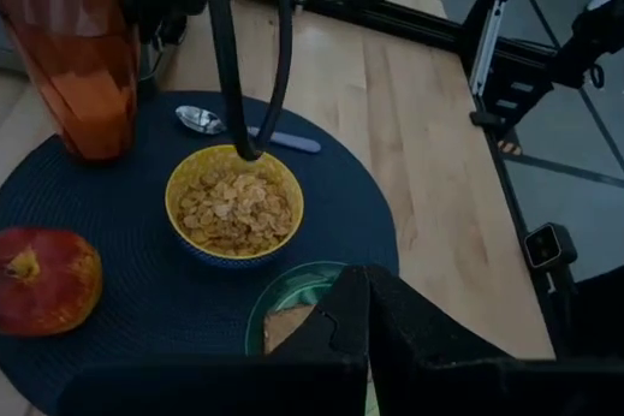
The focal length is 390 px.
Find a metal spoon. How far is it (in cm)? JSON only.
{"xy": [197, 118], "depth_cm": 43.7}
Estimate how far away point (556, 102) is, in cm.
257.7
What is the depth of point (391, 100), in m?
0.591
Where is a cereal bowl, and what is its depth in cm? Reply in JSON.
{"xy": [217, 160], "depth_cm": 37.3}
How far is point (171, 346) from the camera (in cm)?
31.8
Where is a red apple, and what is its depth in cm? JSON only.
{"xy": [33, 279], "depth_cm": 24.2}
